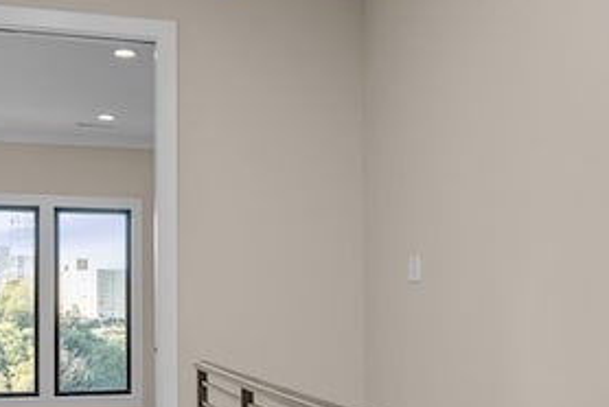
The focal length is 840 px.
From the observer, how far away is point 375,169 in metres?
3.99

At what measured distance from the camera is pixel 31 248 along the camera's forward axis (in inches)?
296

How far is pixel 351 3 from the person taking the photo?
423 centimetres

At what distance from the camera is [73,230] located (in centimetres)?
764

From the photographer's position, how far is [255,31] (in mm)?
4065

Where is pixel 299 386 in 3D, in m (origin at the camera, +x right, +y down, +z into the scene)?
(-0.03, 0.87, 3.88)

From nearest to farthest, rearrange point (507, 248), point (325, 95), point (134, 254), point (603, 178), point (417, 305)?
point (603, 178) < point (507, 248) < point (417, 305) < point (325, 95) < point (134, 254)

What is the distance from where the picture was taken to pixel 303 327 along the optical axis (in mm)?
3952

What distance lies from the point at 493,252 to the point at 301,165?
138cm

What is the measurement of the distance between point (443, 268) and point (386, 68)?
1102 millimetres

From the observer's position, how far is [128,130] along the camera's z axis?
7.06 meters

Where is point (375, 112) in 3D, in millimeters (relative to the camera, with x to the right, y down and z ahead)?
(332, -418, 4023)

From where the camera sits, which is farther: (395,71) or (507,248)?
(395,71)

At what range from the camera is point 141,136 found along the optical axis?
24.1 ft

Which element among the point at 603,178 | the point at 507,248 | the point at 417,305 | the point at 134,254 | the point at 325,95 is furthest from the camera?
the point at 134,254

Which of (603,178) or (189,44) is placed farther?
(189,44)

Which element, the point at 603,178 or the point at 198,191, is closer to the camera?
the point at 603,178

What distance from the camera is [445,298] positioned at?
3.23 meters

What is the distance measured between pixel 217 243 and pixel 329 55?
1.08 metres

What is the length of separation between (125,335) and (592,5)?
6.08 meters

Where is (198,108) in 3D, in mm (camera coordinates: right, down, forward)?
(-493, -431, 3932)

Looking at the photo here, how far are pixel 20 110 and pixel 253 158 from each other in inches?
122

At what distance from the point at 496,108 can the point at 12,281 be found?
18.7 ft
